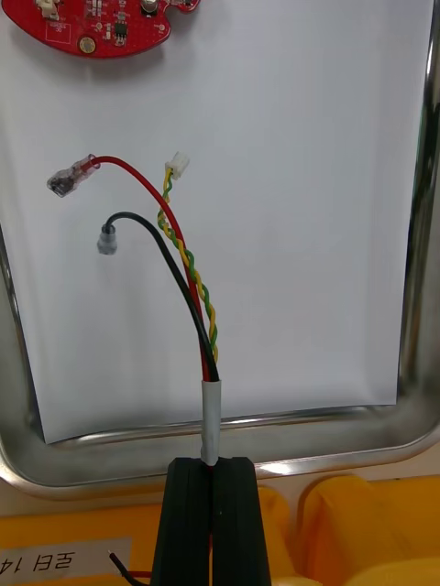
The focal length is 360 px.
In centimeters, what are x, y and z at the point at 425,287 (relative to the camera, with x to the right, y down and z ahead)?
(11.9, -0.3, 20.0)

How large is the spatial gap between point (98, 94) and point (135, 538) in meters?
0.241

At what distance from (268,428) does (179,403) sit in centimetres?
5.5

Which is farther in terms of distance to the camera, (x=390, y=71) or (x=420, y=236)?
(x=420, y=236)

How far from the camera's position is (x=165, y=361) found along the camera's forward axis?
0.673ft

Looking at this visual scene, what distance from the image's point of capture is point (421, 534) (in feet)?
0.671

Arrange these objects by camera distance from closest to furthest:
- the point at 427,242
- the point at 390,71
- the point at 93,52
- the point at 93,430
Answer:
the point at 93,52
the point at 390,71
the point at 427,242
the point at 93,430

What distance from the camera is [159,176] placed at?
175mm

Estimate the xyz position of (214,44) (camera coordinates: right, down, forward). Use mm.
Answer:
(1, -112, 161)

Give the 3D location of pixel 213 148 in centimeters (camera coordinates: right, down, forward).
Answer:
(0.0, -6.9, 17.4)

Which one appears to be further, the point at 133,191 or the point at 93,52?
the point at 133,191

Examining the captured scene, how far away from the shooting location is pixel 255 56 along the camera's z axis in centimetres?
16.4

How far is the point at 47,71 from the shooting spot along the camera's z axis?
15.8 centimetres

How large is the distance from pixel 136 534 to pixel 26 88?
0.246 metres

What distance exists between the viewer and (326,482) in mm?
244

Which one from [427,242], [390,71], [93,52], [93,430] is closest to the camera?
[93,52]

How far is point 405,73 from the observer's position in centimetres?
17.2

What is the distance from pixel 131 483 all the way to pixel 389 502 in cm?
16.7

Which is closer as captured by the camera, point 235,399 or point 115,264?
point 115,264

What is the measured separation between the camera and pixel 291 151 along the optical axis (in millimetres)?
178

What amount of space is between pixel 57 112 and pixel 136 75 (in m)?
0.040

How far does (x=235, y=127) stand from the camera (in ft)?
0.565

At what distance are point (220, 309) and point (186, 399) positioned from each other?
0.059m
